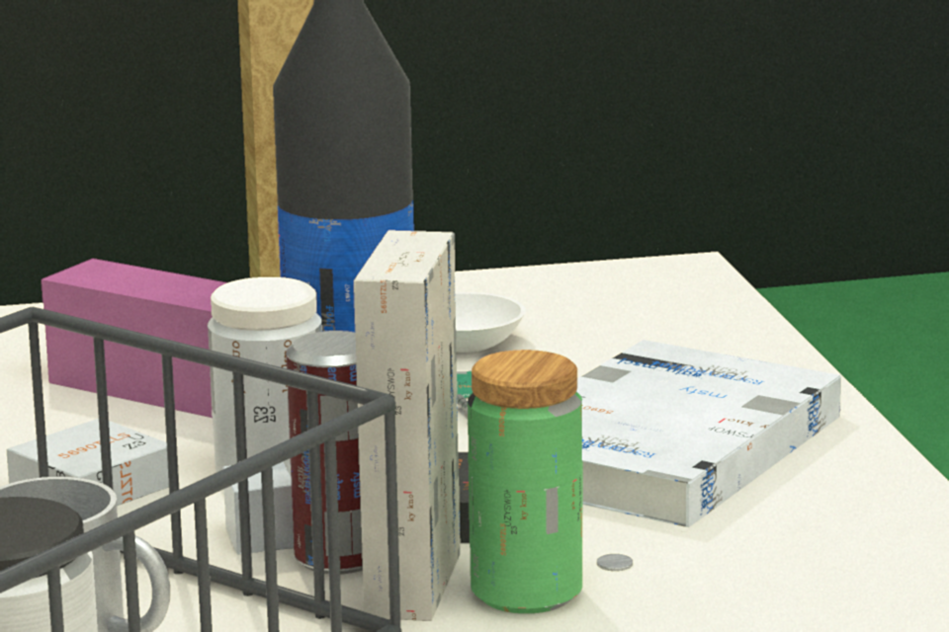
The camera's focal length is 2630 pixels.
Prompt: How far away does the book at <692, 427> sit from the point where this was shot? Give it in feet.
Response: It's about 5.5 ft away.

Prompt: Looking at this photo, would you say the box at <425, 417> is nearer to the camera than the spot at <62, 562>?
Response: No

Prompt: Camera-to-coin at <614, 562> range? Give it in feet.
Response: 5.0 ft, roughly.

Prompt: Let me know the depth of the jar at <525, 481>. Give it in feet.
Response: It's about 4.7 ft away.

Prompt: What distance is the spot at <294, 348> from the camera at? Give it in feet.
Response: Somewhere near 4.9 ft.

